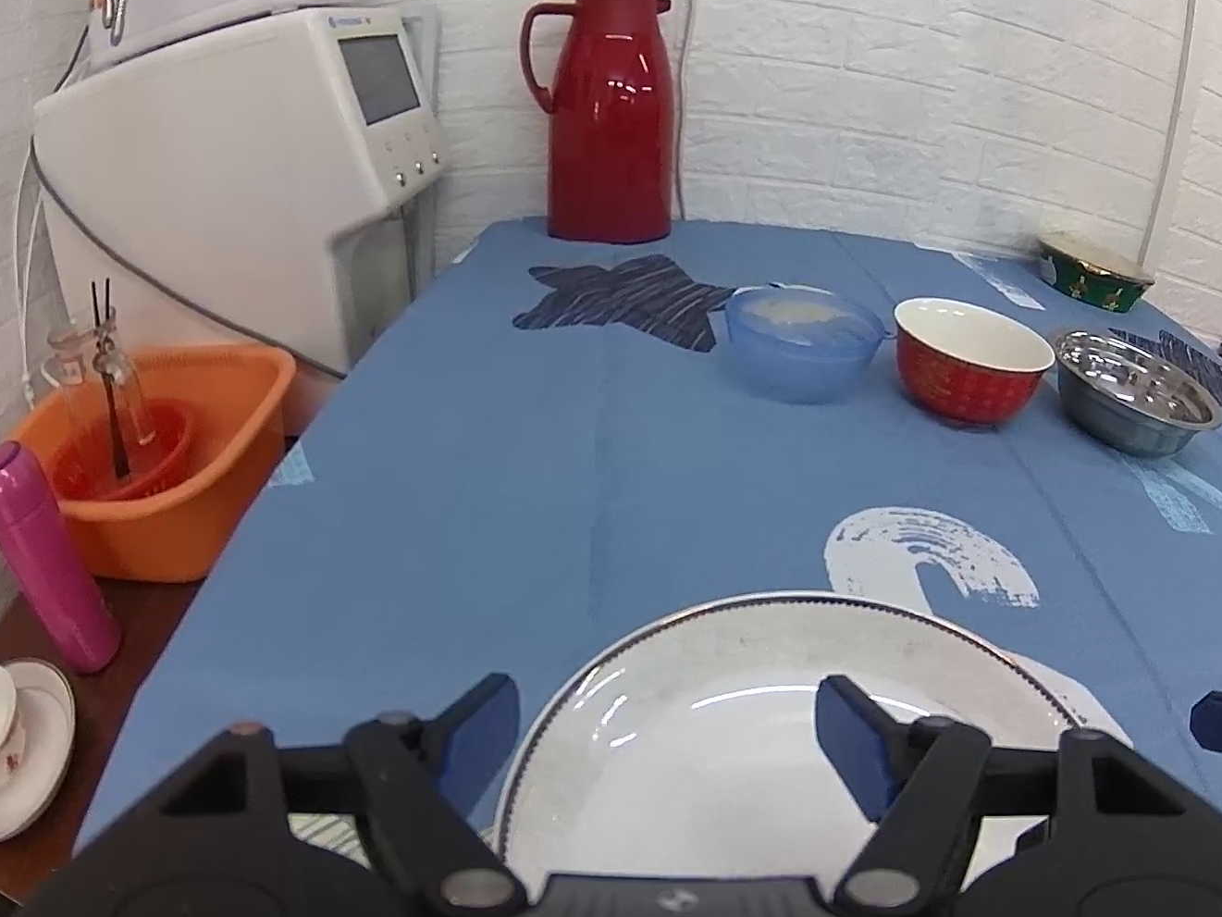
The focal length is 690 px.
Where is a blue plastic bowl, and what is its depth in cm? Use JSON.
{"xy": [798, 345], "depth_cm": 37.9}
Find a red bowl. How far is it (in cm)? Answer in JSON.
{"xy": [973, 365], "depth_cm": 36.1}
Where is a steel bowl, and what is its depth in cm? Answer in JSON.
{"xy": [1142, 412], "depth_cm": 36.8}
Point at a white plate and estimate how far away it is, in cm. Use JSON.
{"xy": [674, 759], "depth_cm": 20.1}
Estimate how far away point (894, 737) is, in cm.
10.8
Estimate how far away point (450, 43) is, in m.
0.621
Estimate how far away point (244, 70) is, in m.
0.421
